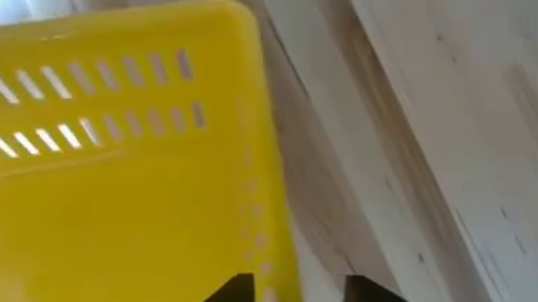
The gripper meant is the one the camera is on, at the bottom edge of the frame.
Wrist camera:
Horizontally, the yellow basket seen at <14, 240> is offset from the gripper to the left.
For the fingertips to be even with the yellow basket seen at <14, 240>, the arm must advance 5.7 centimetres.
